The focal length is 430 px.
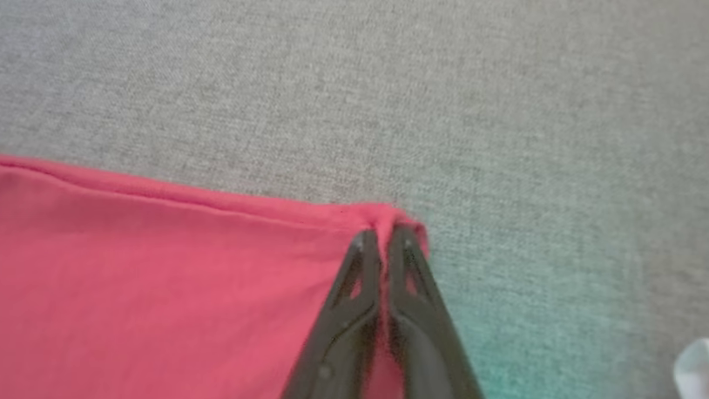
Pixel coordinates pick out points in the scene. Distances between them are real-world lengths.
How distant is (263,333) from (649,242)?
9.5 cm

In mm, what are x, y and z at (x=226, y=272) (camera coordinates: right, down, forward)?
(-30, 17, 101)

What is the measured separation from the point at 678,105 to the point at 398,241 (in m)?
0.100

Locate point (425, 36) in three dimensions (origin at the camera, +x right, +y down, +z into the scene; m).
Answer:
(0.023, -0.054, 0.140)

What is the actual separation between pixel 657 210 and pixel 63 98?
0.171 metres

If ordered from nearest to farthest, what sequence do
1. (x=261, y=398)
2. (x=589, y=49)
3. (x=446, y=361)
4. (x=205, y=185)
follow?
1. (x=446, y=361)
2. (x=261, y=398)
3. (x=205, y=185)
4. (x=589, y=49)

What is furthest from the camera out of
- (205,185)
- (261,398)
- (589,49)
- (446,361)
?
(589,49)

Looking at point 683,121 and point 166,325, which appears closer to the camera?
point 166,325

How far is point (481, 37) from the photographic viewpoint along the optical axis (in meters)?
0.140

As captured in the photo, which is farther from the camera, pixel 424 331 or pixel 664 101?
pixel 664 101

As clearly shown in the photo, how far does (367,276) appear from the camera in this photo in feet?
0.279

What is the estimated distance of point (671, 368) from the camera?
0.288ft

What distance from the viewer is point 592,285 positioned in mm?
97

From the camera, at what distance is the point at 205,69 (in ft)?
0.444

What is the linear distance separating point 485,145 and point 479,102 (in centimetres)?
1.5

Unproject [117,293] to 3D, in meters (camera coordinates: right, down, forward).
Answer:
(-0.054, 0.021, 0.100)

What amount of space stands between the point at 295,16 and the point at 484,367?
12.4 cm

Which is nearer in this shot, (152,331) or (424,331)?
(424,331)

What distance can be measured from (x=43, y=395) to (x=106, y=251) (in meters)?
0.033

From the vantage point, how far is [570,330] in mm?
93

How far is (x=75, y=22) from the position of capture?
15.0 cm

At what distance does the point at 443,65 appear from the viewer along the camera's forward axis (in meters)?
0.133

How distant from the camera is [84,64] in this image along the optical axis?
0.456 feet
